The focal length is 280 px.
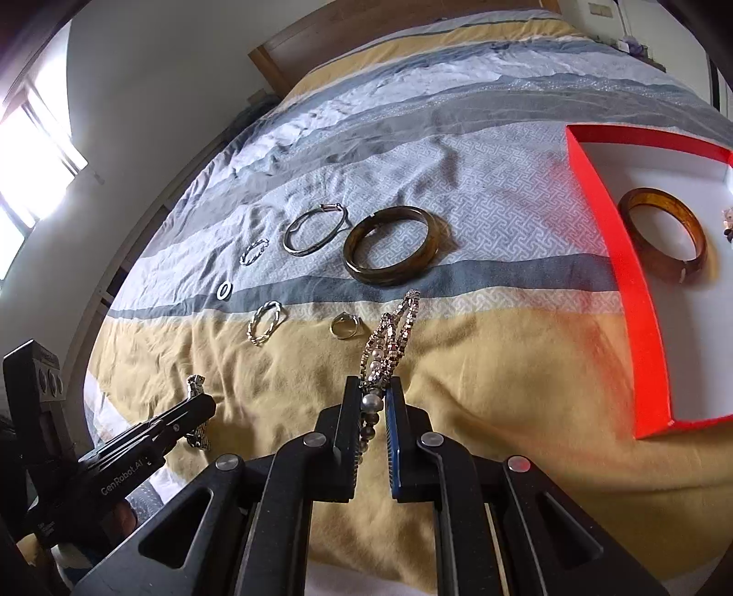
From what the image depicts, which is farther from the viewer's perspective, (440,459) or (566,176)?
(566,176)

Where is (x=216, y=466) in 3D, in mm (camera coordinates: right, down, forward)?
(-44, 43, 61)

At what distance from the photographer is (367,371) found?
12.2 centimetres

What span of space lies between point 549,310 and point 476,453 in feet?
0.26

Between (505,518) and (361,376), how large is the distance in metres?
0.08

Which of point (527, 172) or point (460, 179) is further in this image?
point (460, 179)

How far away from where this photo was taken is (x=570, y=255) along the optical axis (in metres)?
0.13

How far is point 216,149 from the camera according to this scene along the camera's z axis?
149.6 cm

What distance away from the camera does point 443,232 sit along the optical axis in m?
0.19

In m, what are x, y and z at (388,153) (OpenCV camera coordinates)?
(0.017, -0.180, 0.284)

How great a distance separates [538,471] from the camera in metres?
0.06

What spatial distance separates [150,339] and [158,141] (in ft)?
5.31

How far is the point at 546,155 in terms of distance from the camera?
17.7cm

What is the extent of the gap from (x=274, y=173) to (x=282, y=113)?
2.941 feet

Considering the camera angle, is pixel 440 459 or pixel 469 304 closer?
pixel 440 459

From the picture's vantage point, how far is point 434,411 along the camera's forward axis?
0.13m

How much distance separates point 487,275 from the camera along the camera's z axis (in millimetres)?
155
